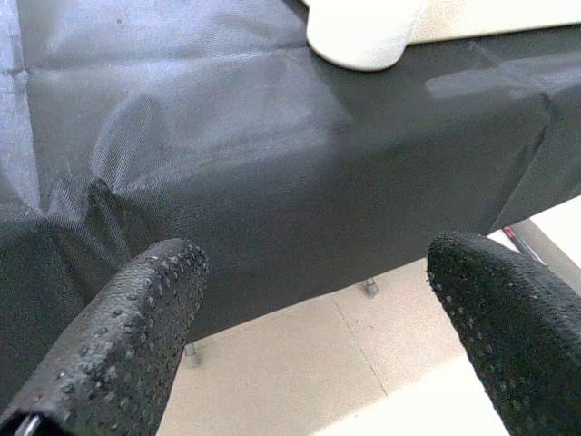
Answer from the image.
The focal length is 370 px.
If I'm looking through this camera, how far away is the surface at [119, 208] (centimetres)? Round it. Answer: 17 centimeters
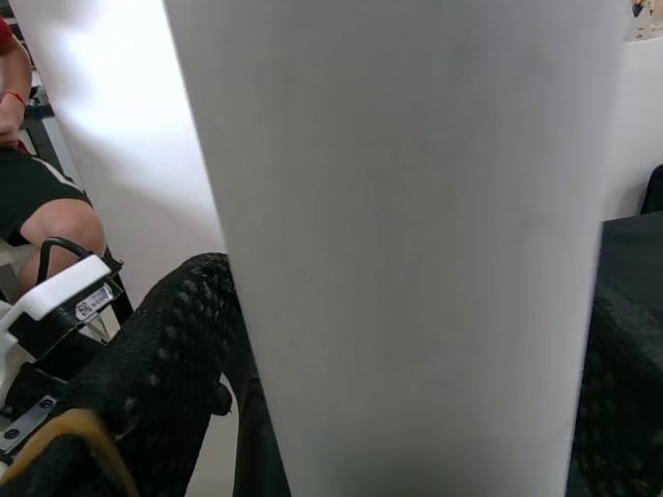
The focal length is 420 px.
If I'm looking through this camera, how far away is the surface at [319, 39] (centimetres)? Round it. Answer: 4 centimeters
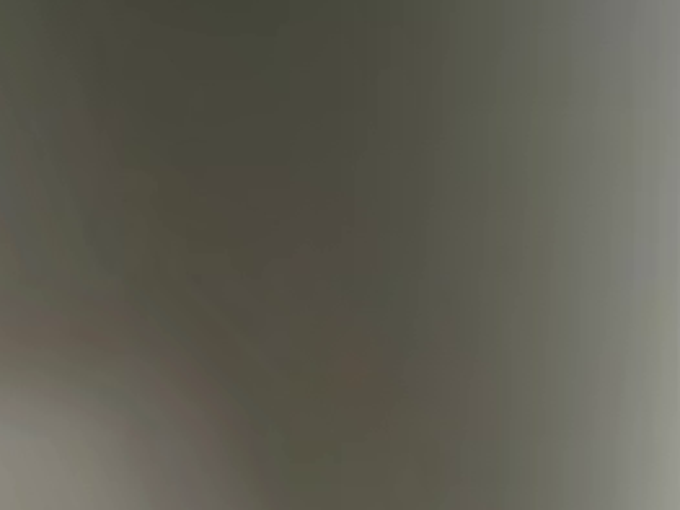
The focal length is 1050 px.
If I'm looking through this camera, how far away is the surface at [466, 210] (centimetres)? Round it. Answer: 4 centimeters
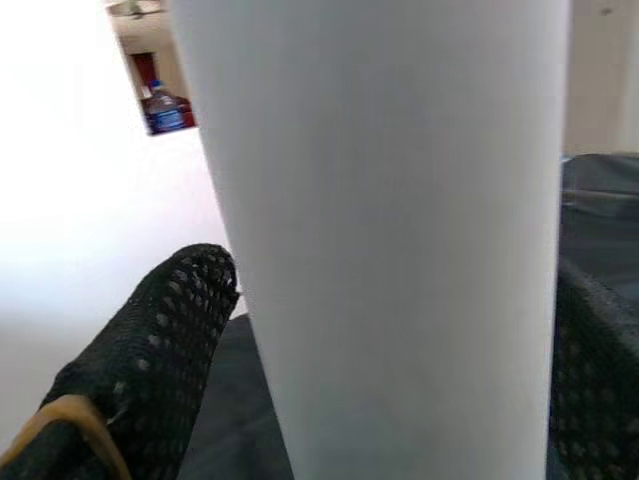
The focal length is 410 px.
If I'm looking through this camera, how far away is the surface at [381, 105] (centimetres)? Round it. Answer: 4 centimeters
